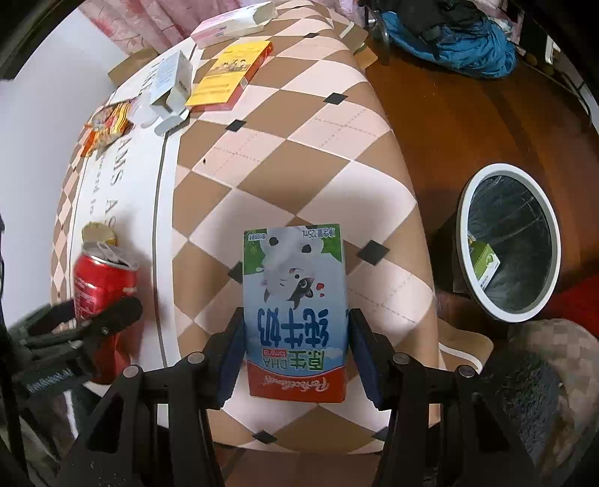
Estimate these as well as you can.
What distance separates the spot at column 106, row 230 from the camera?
6.8in from the camera.
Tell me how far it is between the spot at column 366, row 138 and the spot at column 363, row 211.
Somewhere around 2.0in.
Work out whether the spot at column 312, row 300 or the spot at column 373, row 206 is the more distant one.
The spot at column 373, row 206 is the more distant one.
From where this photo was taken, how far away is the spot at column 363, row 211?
I'd say 5.1in.
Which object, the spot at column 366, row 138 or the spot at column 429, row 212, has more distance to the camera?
the spot at column 429, row 212
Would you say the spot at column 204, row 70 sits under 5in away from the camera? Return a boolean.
False
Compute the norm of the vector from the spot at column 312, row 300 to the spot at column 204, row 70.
I get 10.9in.
